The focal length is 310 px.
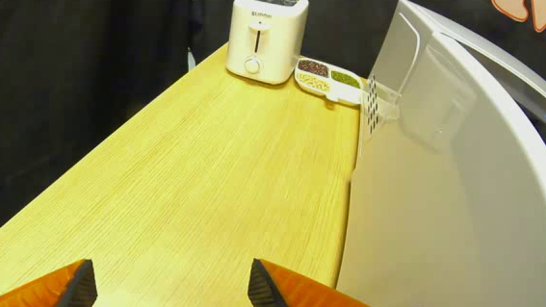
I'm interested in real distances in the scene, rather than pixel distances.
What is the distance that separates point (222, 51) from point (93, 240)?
55.4 cm

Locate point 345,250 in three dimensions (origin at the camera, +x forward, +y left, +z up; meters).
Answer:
(0.335, -0.090, -0.124)

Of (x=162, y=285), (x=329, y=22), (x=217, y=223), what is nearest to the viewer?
(x=162, y=285)

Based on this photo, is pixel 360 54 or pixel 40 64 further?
pixel 360 54

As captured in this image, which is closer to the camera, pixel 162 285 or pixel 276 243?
pixel 162 285

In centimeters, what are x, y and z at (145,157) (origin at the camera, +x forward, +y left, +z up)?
(36.4, 15.9, -0.7)

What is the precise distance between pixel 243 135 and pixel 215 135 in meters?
0.043

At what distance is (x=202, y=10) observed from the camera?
74.6cm

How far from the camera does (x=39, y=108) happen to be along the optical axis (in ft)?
1.309

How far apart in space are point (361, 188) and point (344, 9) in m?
0.534

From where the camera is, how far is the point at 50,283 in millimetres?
91

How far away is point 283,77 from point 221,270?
0.428 meters

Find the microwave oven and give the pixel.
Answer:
(452,218)

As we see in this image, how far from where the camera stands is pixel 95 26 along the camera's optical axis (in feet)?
1.473

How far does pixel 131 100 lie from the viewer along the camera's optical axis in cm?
67.1

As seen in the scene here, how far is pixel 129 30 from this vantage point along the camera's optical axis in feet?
1.888

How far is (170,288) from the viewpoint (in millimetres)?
253

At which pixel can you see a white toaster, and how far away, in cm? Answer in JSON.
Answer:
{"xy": [267, 34], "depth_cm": 51.5}

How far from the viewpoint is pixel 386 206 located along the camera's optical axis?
28.5cm
